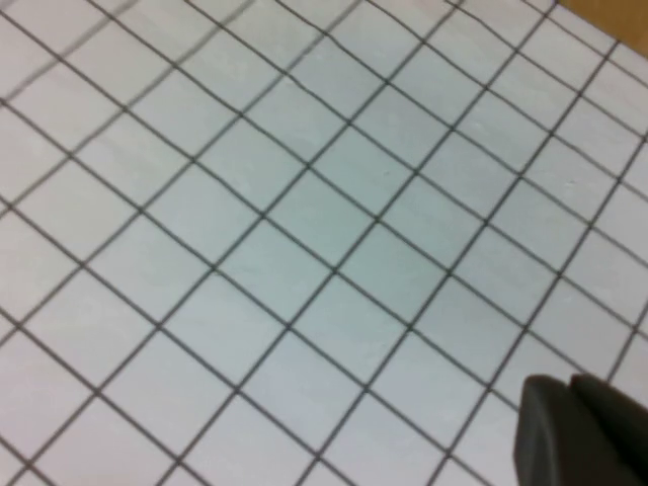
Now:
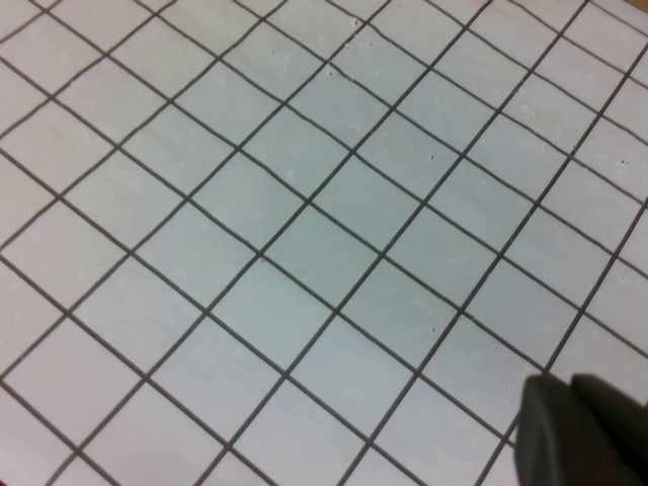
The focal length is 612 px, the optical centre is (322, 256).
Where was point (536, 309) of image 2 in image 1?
[480, 325]
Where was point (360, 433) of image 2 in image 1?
[309, 448]
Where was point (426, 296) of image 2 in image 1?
[377, 311]
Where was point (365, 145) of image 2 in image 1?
[320, 159]
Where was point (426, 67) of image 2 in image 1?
[384, 81]
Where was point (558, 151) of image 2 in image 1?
[508, 170]
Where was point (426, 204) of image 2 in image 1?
[380, 220]
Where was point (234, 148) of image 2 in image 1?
[189, 159]
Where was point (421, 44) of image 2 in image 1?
[379, 56]
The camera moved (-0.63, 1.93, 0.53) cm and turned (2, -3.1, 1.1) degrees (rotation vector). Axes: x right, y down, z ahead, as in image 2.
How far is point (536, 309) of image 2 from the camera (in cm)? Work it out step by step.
In image 1: (480, 325)
Lens distortion: small
Corrected for the turn = (480, 325) rotated by (-2, 3.1, -1.1) degrees = (518, 345)
Disparity in y = 345 - 309 = 36 px
Pixels from centre = 345 - 256 = 89 px
Depth = (focal length · move down - pixels from centre · move ahead) / disparity = (612 · 1.93 - 89 · 0.53) / 36 = (1181.16 - 47.17) / 36 = 1133.99 / 36 = 31.5 cm
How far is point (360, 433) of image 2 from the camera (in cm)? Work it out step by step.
In image 1: (309, 448)
Lens distortion: small
Corrected for the turn = (309, 448) rotated by (-2, 3.1, -1.1) degrees = (346, 472)
Disparity in y = 472 - 433 = 39 px
Pixels from centre = 472 - 256 = 216 px
Depth = (focal length · move down - pixels from centre · move ahead) / disparity = (612 · 1.93 - 216 · 0.53) / 39 = (1181.16 - 114.48) / 39 = 1066.68 / 39 = 27.4 cm
